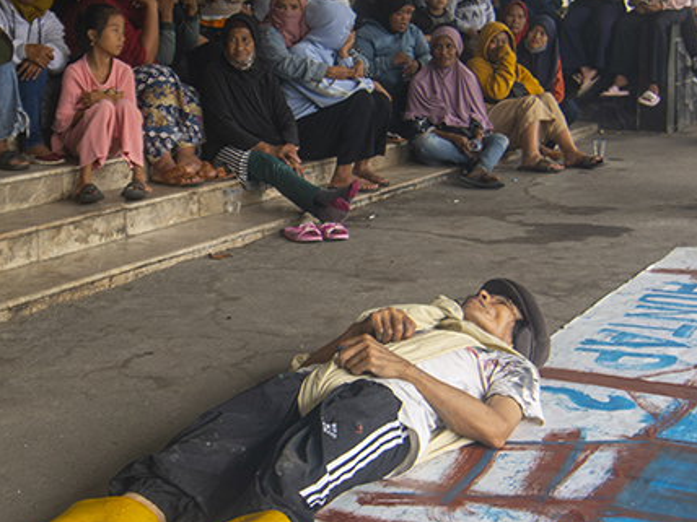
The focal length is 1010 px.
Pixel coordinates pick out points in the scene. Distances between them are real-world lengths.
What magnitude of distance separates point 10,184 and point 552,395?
119 inches

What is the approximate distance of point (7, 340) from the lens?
3.78 meters

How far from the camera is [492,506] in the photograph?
2.51 meters

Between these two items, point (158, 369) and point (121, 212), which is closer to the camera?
point (158, 369)

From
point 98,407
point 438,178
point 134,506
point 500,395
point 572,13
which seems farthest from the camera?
point 572,13

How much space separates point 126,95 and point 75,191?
67 centimetres

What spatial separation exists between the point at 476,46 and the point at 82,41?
3903 millimetres

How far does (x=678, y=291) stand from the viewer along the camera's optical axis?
4.55m

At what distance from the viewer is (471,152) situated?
777 centimetres

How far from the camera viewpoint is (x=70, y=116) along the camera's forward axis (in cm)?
544

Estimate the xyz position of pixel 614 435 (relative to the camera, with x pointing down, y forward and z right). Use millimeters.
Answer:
(500, 2947, 761)

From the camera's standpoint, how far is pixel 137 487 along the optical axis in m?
2.31

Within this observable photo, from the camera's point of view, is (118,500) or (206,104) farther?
(206,104)

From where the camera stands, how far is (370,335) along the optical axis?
277 cm

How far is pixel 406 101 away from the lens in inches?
312

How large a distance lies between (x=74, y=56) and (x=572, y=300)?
3126 millimetres

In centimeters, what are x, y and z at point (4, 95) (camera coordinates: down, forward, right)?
(-87, 522, -180)

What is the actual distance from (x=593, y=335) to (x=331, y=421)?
72.5 inches

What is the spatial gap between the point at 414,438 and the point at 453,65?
562 cm

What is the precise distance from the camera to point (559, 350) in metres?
3.72

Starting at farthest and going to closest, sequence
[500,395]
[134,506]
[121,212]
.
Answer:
1. [121,212]
2. [500,395]
3. [134,506]

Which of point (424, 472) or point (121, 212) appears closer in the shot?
point (424, 472)

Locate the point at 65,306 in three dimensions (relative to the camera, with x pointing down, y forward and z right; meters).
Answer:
(0.19, 4.25, -1.21)
